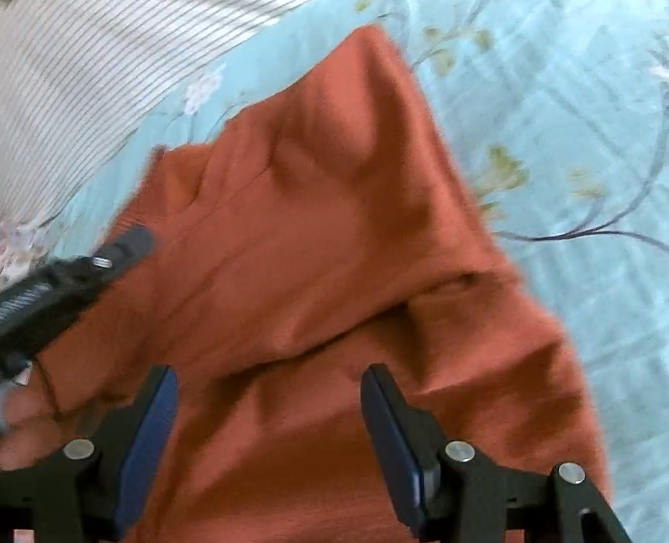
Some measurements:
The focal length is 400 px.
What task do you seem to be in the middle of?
Handling or folding a garment

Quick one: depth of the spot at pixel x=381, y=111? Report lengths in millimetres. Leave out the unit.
237

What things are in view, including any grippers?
Rust-orange garment, blue floral bedding, striped fabric, black gripper fingers, another black tool at the left, part of a hand

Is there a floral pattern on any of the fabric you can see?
Yes, there is.

